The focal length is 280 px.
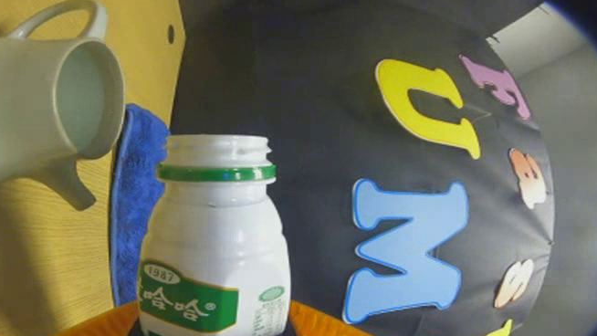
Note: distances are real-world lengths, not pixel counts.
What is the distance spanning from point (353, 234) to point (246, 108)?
34.6 centimetres

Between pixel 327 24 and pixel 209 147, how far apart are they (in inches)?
28.60

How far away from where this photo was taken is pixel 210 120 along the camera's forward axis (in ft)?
1.65

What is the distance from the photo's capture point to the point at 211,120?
503 millimetres

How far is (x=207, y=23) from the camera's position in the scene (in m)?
0.56

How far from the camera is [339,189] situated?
53.8 cm

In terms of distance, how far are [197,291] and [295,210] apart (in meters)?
0.43

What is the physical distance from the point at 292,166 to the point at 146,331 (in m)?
0.45

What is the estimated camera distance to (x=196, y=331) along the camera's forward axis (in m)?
0.07

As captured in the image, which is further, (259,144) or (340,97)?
(340,97)

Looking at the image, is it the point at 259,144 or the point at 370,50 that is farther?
the point at 370,50

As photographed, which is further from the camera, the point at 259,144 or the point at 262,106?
the point at 262,106

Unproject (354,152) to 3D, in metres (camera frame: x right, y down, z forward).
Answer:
(0.122, -0.041, 0.570)

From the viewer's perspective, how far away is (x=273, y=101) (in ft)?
1.80

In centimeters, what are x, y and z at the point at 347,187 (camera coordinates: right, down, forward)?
(10.0, 4.0, 54.4)

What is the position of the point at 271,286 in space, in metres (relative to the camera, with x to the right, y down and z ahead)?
(-0.007, 0.046, 0.088)

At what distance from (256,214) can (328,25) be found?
73.4 centimetres

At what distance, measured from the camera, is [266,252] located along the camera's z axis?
0.286 feet

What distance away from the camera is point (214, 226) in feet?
0.26

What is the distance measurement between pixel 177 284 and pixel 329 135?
51.4 centimetres

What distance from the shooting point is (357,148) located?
1.885 ft
